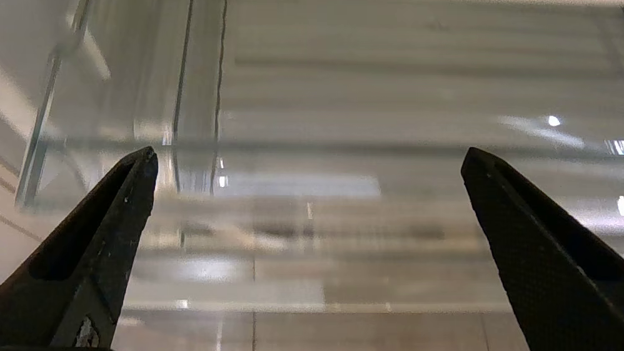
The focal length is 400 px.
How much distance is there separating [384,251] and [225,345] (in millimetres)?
762

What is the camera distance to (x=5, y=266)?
530 mm

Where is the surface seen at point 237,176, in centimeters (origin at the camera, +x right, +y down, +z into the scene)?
(-5.5, 0.0, 29.4)

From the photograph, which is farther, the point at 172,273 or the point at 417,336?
the point at 417,336

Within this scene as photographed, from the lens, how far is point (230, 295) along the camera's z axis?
1.002 ft

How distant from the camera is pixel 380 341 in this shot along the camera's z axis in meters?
0.984

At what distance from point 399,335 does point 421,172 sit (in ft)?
2.617

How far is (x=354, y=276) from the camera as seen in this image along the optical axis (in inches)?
12.68

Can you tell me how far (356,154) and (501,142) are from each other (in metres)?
0.111

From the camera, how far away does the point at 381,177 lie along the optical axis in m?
0.306

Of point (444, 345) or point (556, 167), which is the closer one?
point (556, 167)

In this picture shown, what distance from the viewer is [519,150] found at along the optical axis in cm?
31.5

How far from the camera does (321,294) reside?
0.314 metres

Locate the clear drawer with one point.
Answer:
[377,101]

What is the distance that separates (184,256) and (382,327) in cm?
79.7

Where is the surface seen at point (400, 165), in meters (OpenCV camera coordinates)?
(0.065, -0.008, 0.306)

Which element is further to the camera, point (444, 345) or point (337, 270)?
point (444, 345)

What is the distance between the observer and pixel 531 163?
0.317m
